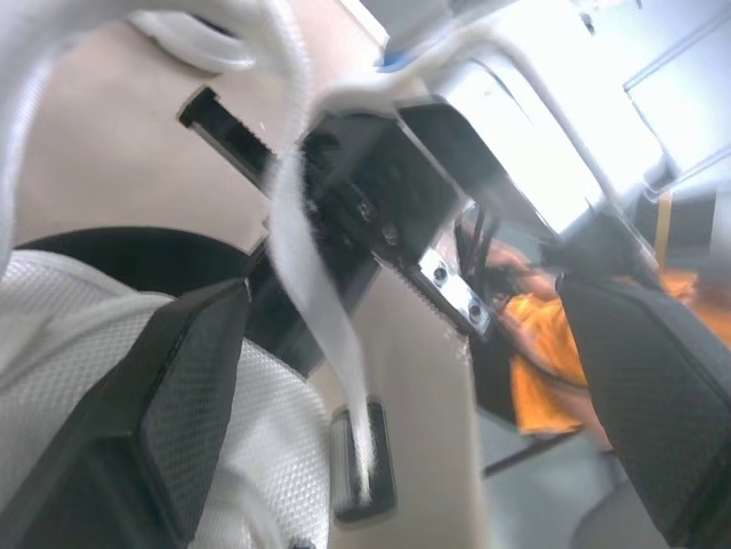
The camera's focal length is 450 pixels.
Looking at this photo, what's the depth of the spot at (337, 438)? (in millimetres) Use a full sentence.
Relative to the camera, the spot at (337, 438) sits at a depth of 108 millimetres.
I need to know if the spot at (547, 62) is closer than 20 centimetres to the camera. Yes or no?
Yes
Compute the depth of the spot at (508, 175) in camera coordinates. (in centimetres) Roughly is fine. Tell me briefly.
The depth of the spot at (508, 175) is 8 centimetres.
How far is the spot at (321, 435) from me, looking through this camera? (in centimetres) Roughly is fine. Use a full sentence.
Along the camera's viewing axis, the spot at (321, 435) is 11 centimetres out.
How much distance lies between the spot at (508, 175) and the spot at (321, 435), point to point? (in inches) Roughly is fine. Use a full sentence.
A straight line from the spot at (508, 175) to the spot at (321, 435) would be 3 inches long.
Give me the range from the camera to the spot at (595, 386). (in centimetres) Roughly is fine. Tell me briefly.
The depth of the spot at (595, 386) is 8 centimetres.
